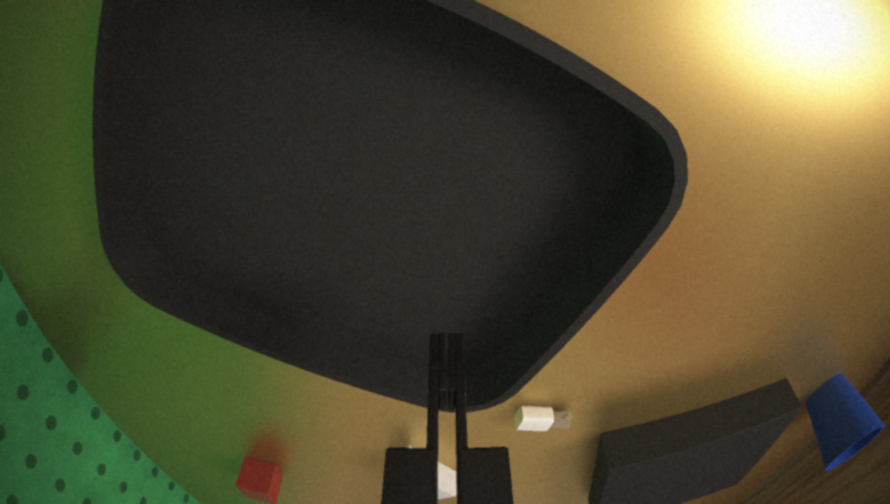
sideways move to the plug (millimeters; count right as positive)	+64
L/R of the block at (259, 480) w.r.t. gripper	left
the cup L-R distance from jaws (millimeters; count right as positive)	+390
fingertips to the plug along approach axis (millimeters)	38
remaining end effector advance to the box at (691, 449) (millimeters)	10
